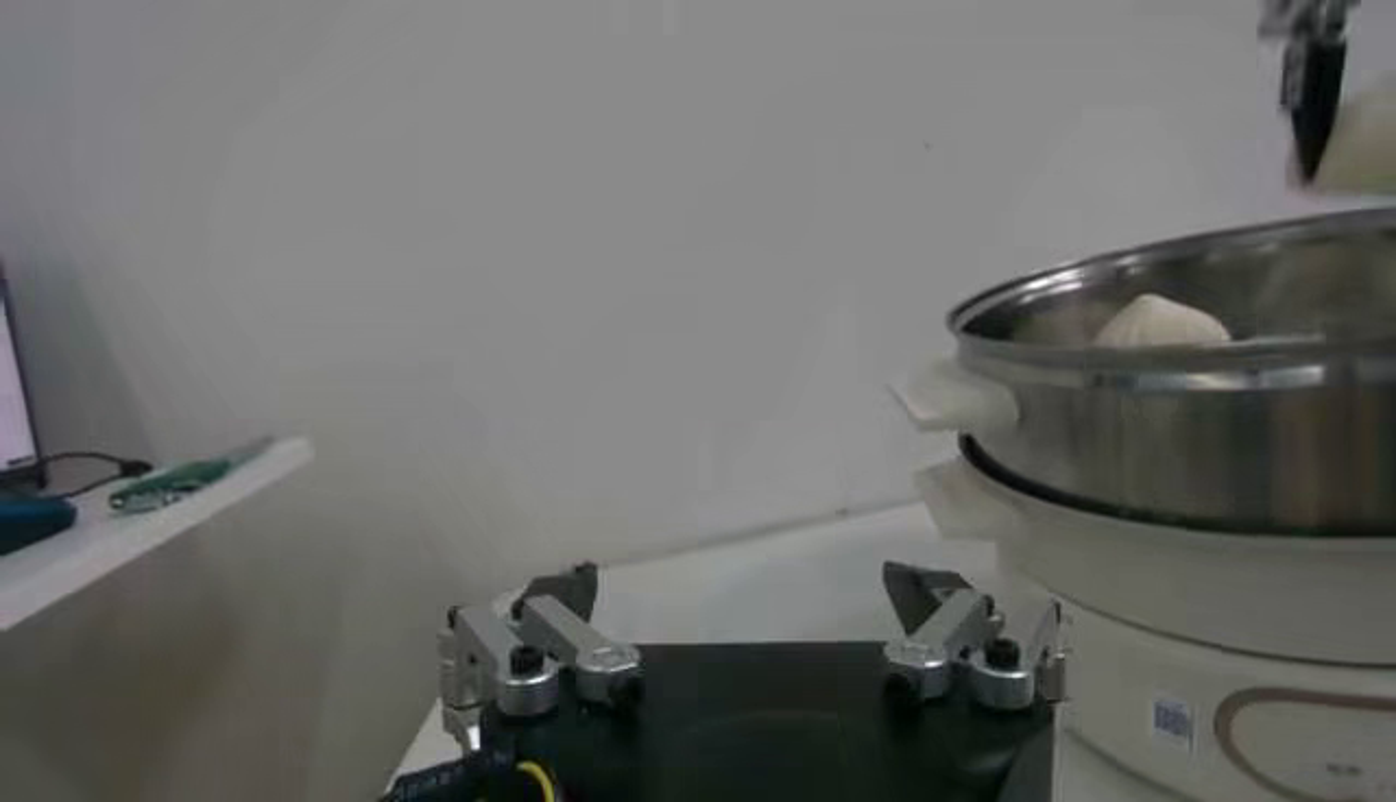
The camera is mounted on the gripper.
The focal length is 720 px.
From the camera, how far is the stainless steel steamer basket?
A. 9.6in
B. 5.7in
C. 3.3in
A
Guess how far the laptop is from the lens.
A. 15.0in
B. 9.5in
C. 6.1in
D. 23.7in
D
